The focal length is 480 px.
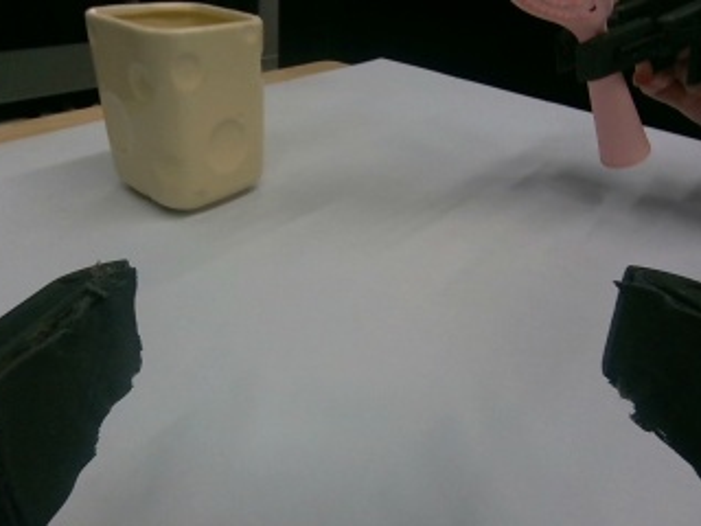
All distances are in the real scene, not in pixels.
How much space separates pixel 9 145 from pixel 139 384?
0.940ft

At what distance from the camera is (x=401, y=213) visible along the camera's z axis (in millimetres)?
332

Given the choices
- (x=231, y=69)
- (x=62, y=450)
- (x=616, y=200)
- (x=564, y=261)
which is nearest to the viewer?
(x=62, y=450)

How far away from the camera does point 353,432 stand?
0.186m

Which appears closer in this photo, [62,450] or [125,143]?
[62,450]

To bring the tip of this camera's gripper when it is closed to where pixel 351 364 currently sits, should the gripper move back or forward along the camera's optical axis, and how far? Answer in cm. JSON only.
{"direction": "forward", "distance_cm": 10.0}

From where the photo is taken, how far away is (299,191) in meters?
0.345

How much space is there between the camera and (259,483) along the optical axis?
0.164 m

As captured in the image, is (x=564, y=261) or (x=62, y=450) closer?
(x=62, y=450)

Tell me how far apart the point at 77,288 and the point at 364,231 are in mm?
241

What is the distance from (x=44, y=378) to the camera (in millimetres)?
62

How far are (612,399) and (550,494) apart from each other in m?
0.063

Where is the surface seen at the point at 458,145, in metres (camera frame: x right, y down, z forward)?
(0.100, -0.109, 0.447)

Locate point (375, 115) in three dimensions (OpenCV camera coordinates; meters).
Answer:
(0.026, -0.155, 0.499)

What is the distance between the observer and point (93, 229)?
27.8cm

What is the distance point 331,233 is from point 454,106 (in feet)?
1.042

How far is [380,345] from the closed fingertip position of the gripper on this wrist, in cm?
11.7

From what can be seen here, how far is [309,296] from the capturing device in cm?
25.0

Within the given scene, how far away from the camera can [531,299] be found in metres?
0.268

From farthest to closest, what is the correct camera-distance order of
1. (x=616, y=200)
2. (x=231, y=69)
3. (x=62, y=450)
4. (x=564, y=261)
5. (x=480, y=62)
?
1. (x=480, y=62)
2. (x=616, y=200)
3. (x=564, y=261)
4. (x=231, y=69)
5. (x=62, y=450)

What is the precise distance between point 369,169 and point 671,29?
207mm

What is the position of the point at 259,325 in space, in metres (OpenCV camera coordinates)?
(-0.044, 0.030, 0.227)

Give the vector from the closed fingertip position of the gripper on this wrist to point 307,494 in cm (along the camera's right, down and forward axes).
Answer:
(-1.9, 7.2, 5.0)

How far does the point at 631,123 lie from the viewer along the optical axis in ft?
1.028

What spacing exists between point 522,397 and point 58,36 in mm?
1855

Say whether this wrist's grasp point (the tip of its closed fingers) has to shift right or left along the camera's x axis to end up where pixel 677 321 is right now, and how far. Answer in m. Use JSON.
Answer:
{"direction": "right", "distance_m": 0.047}

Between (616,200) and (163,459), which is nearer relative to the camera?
(163,459)
